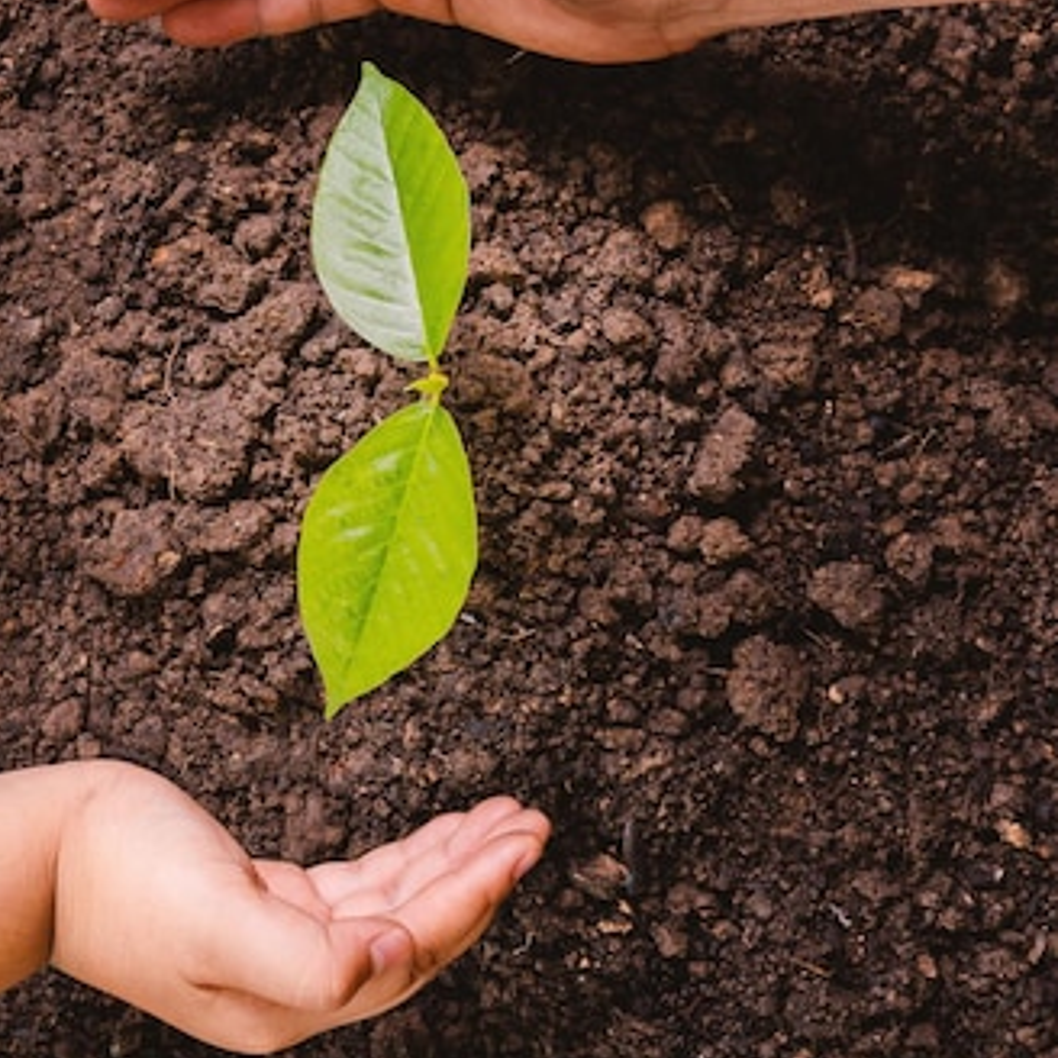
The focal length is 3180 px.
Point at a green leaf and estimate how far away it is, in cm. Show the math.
Position in the image: (388, 549)
Endpoints: (330, 714), (430, 398)
Size in the image = √((430 - 330)² + (714 - 398)²) = 331 px
Actual size ≈ 8.5 cm
Distance from the camera = focal length × actual size / size in the image = 3180 × 8.5 / 331 = 81.7 cm
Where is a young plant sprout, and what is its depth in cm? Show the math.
Position in the image: (414, 453)
Endpoints: (369, 691), (401, 85)
Size in the image = √((401 - 369)² + (691 - 85)²) = 607 px
Actual size ≈ 15.7 cm
Distance from the camera = focal length × actual size / size in the image = 3180 × 15.7 / 607 = 82.3 cm
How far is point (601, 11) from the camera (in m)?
0.863
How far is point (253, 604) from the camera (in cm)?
89.6
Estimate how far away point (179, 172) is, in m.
0.914
